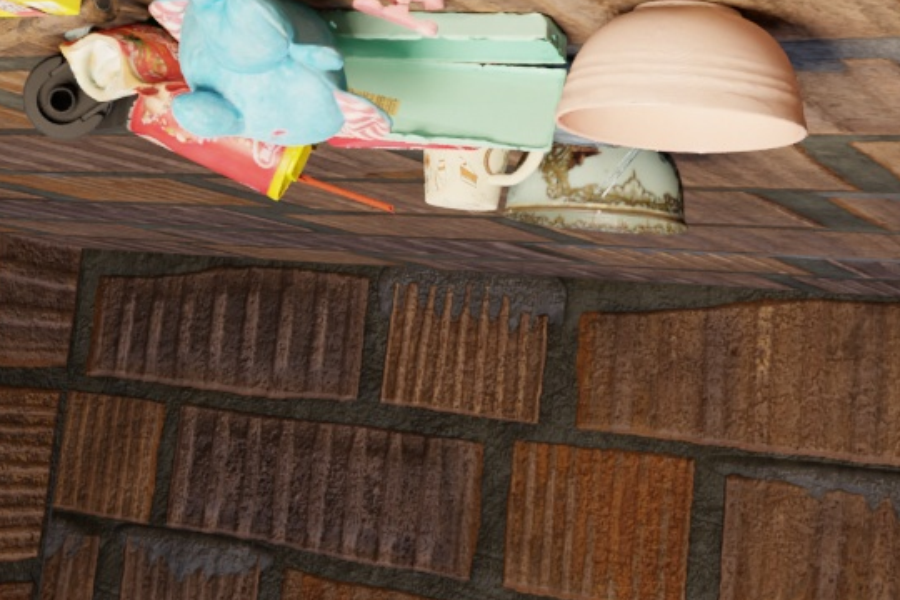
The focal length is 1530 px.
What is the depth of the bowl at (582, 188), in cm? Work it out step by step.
Edge pixels: (507, 191), (684, 201)
Actual size ≈ 15.3 cm
Size in the image = √((684 - 507)² + (201 - 191)²) = 177 px
Distance from the camera = focal length × actual size / size in the image = 1530 × 15.3 / 177 = 132.3 cm
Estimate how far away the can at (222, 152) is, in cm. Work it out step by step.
Edge pixels: (134, 103), (301, 176)
Actual size ≈ 13.1 cm
Size in the image = √((301 - 134)² + (176 - 103)²) = 182 px
Distance from the camera = focal length × actual size / size in the image = 1530 × 13.1 / 182 = 110.1 cm
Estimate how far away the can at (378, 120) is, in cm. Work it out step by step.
Edge pixels: (339, 128), (487, 146)
Actual size ≈ 11.0 cm
Size in the image = √((487 - 339)² + (146 - 128)²) = 149 px
Distance from the camera = focal length × actual size / size in the image = 1530 × 11.0 / 149 = 113.0 cm
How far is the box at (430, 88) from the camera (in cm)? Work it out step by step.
Edge pixels: (344, 71), (566, 76)
Actual size ≈ 15.1 cm
Size in the image = √((566 - 344)² + (76 - 71)²) = 222 px
Distance from the camera = focal length × actual size / size in the image = 1530 × 15.1 / 222 = 104.1 cm
